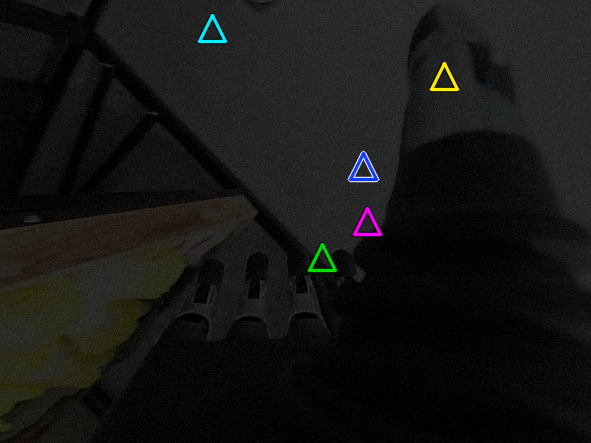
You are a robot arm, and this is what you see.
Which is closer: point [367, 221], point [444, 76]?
point [444, 76]
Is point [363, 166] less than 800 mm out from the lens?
yes
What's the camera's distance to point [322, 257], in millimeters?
731 mm
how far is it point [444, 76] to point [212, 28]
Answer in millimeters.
687 mm
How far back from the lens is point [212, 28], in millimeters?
611 mm
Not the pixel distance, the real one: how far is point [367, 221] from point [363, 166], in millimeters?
135 mm
